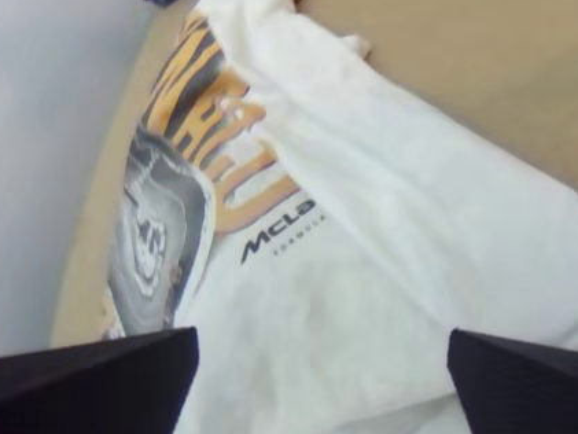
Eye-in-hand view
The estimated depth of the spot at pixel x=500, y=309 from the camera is 19.1 centimetres.
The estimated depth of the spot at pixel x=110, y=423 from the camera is 7.3 centimetres.
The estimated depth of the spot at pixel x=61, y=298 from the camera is 52.3 centimetres.
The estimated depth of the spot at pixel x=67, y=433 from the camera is 6.1 centimetres.
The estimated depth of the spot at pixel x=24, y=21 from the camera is 65.1 centimetres.
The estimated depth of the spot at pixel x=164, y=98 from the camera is 42.2 centimetres.
